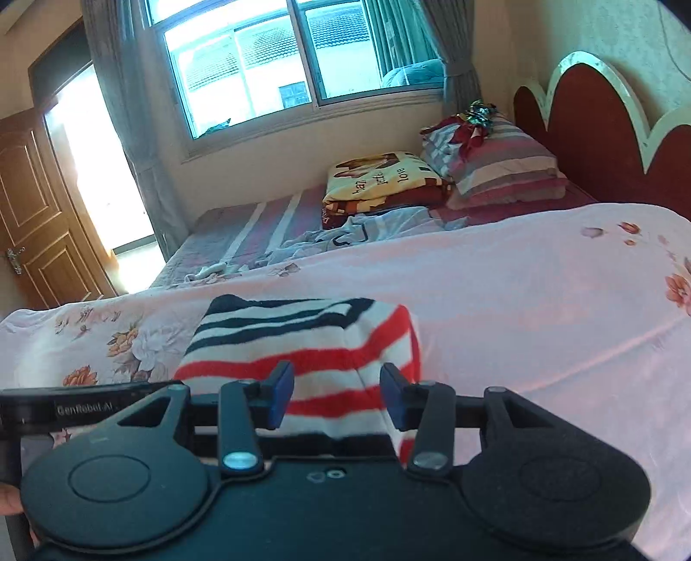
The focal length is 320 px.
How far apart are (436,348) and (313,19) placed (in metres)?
2.801

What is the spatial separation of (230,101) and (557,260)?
2035 mm

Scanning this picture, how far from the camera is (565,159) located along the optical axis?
3.578ft

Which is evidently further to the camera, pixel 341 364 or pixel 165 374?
pixel 165 374

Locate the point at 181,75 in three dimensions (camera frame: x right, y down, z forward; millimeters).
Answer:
(-983, -1367, 1488)

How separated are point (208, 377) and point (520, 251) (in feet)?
1.229

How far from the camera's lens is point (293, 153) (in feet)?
5.470

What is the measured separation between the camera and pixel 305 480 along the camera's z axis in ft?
0.172

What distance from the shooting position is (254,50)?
148.9 cm

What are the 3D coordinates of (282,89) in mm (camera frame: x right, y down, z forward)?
(-339, -1242, 1647)

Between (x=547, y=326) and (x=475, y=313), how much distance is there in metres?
0.077

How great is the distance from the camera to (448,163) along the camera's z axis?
1.141 m

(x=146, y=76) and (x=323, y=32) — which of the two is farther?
(x=323, y=32)

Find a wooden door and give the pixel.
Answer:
[33,224]

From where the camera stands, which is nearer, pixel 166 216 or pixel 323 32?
pixel 166 216

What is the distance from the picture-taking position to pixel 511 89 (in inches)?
53.15

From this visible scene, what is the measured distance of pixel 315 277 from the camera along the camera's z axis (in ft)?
1.368

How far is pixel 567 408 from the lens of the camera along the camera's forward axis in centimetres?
19.2
